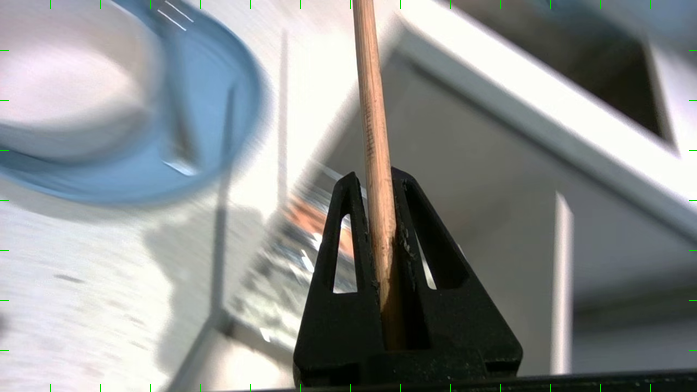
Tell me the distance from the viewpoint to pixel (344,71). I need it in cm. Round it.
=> roughly 38 centimetres
